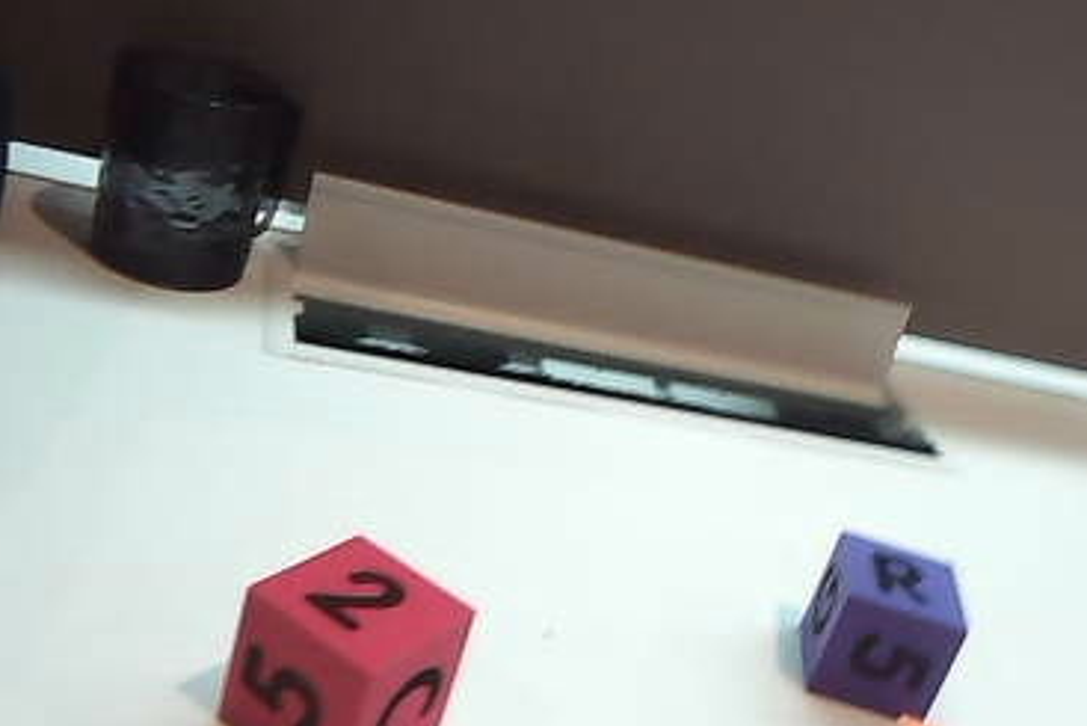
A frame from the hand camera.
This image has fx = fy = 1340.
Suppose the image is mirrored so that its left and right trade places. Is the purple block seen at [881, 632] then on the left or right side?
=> left
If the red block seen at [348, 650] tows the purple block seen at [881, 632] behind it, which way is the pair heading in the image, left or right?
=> left
